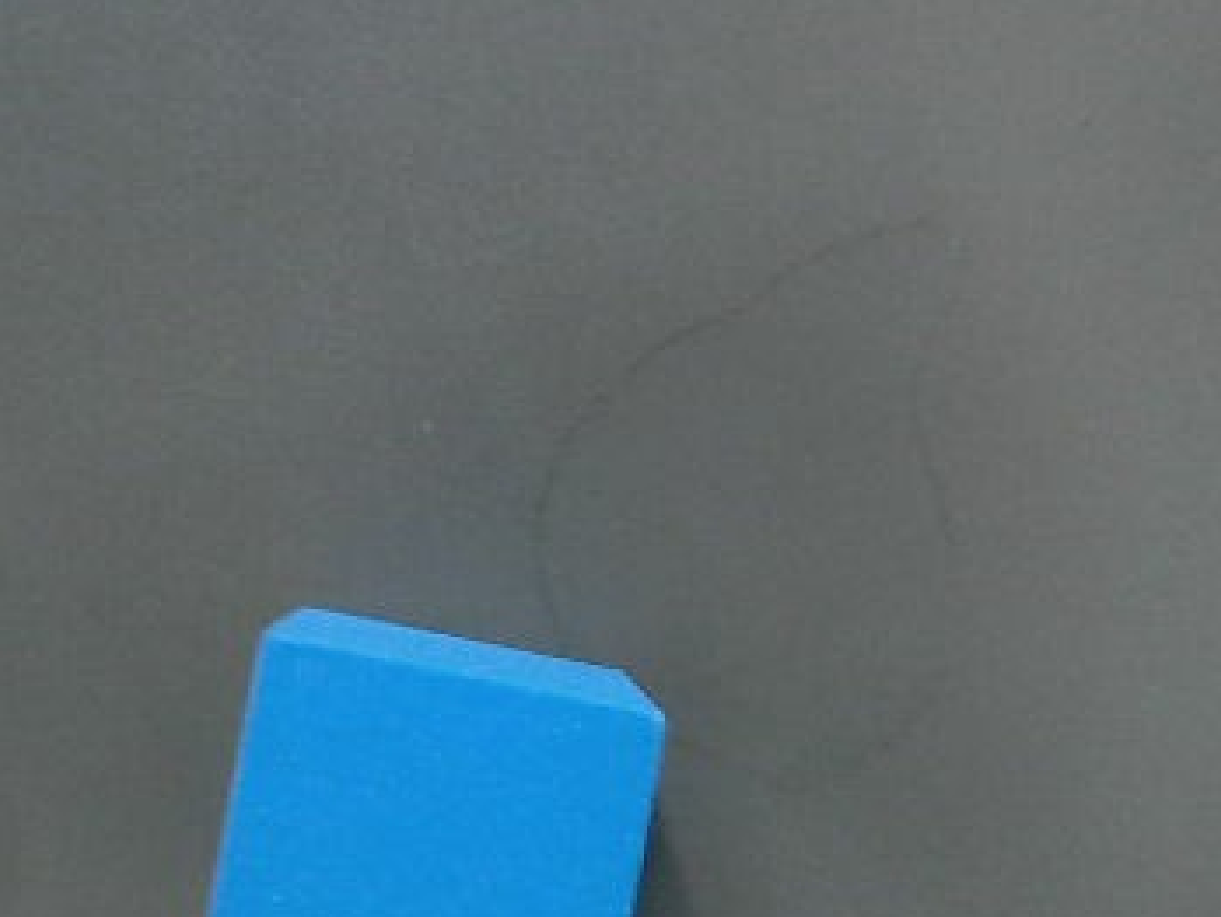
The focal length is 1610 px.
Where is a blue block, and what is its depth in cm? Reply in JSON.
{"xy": [435, 838], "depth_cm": 18.2}
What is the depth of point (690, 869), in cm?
23.9
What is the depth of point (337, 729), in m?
0.184
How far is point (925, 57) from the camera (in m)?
0.241
